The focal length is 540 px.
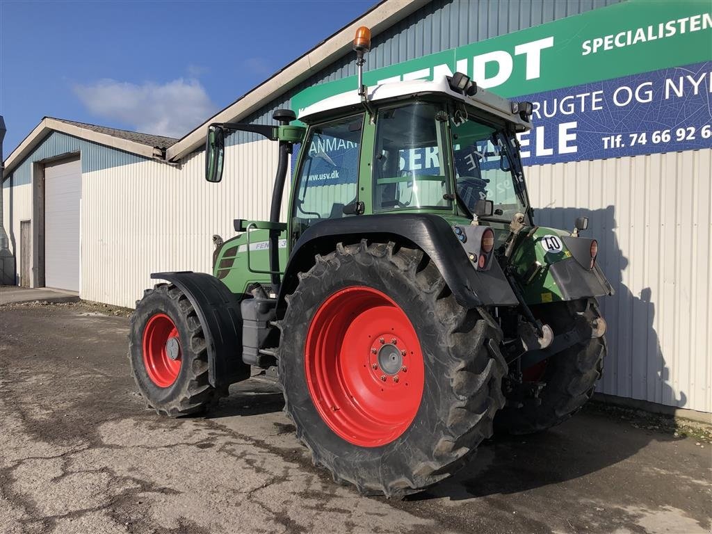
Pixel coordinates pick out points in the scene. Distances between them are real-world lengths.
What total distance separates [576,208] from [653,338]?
156 cm

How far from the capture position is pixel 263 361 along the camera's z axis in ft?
14.5

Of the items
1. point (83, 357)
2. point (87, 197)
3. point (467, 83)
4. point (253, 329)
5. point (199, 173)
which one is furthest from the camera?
point (87, 197)

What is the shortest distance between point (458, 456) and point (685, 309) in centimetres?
357

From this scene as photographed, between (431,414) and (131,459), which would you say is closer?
(431,414)

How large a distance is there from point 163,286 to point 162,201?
724 cm

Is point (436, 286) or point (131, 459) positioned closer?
point (436, 286)

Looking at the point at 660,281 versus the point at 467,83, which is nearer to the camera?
the point at 467,83

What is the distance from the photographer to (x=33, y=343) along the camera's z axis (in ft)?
28.4

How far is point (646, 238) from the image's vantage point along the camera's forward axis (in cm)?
545

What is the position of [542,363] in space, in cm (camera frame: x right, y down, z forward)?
(155, 80, 448)

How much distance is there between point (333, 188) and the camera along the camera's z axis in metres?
4.22

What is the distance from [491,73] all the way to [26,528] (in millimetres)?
6234

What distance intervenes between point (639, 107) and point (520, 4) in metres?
1.89

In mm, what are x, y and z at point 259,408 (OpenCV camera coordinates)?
(-956, 1405, 5371)

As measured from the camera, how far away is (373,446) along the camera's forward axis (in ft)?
10.9

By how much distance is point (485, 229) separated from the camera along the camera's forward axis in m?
3.13

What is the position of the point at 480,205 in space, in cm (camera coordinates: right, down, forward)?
(80, -40, 351)

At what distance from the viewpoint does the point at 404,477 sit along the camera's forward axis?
3068 millimetres

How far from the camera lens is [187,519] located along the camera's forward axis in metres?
3.10

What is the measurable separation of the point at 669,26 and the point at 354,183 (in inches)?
148

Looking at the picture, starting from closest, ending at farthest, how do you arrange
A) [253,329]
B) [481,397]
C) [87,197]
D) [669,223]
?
[481,397] → [253,329] → [669,223] → [87,197]

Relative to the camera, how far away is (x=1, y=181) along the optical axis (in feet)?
63.6
